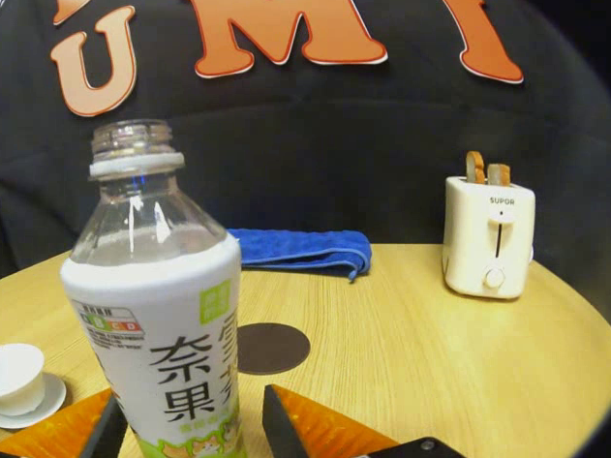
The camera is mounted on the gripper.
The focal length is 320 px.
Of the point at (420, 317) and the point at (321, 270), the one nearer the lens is the point at (420, 317).
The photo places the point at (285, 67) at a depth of 46.9 cm.
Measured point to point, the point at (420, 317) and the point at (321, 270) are 17.7 cm apart.
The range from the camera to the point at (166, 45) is 46.4 cm.
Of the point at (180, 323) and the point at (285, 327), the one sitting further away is the point at (285, 327).
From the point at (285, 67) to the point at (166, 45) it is 23.7 cm.
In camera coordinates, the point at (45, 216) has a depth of 59.7 cm.
